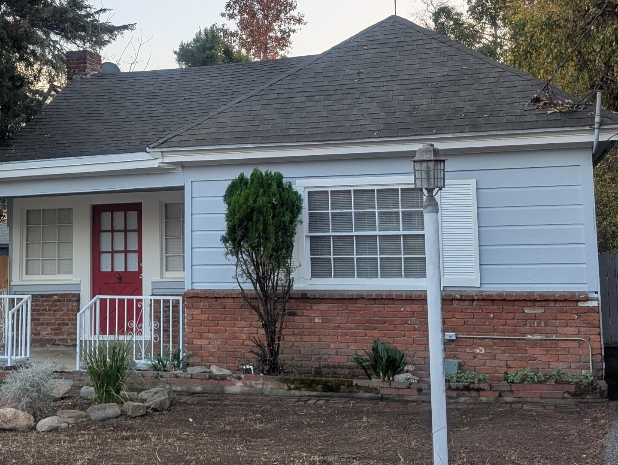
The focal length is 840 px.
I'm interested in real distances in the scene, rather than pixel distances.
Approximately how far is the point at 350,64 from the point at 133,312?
440cm

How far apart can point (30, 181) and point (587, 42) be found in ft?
26.1

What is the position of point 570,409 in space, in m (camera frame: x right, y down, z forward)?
(2.50, 1.69, 8.71)

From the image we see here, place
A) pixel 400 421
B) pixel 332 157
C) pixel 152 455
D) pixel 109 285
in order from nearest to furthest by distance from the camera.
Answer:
pixel 152 455 < pixel 400 421 < pixel 332 157 < pixel 109 285

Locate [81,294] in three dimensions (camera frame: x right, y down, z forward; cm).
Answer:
(-348, 95, 1272)

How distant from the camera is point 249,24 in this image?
32.0m

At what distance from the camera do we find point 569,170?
372 inches

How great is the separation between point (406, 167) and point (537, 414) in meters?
2.99

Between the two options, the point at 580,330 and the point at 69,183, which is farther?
the point at 69,183

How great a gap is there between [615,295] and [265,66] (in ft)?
25.5

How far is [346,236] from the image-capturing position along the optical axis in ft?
33.0

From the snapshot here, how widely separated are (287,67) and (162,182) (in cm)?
426

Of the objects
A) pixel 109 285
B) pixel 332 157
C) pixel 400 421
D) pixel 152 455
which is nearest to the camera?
pixel 152 455

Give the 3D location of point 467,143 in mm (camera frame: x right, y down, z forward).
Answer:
(1733, -1002, 9483)

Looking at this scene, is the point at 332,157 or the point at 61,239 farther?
the point at 61,239

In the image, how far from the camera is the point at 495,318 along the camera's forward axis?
9.54 meters

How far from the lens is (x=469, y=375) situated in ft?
31.1

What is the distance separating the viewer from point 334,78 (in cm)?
1116

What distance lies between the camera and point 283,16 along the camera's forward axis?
105ft

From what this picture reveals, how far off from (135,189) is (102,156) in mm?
737

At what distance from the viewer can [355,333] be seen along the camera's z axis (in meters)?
9.95

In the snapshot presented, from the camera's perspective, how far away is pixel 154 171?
10.9 metres
